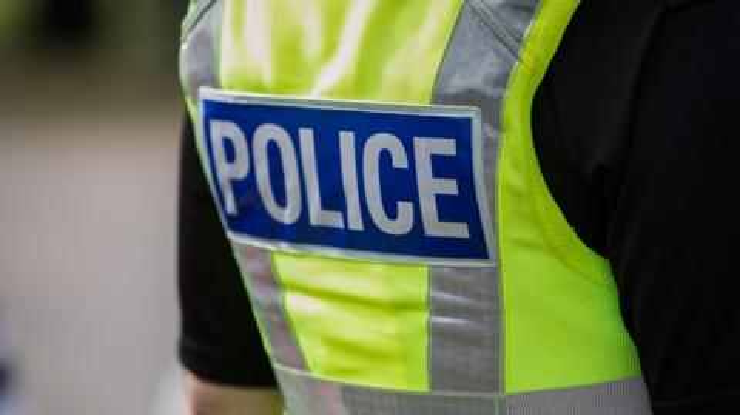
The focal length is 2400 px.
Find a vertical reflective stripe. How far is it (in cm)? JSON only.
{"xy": [464, 330], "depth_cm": 164.2}
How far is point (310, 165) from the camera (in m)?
1.687
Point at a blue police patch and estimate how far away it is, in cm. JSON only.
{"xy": [347, 178], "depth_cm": 166.6}
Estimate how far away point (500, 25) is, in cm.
157.5
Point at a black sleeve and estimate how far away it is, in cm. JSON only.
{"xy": [213, 289], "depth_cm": 191.1}
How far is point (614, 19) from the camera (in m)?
1.524
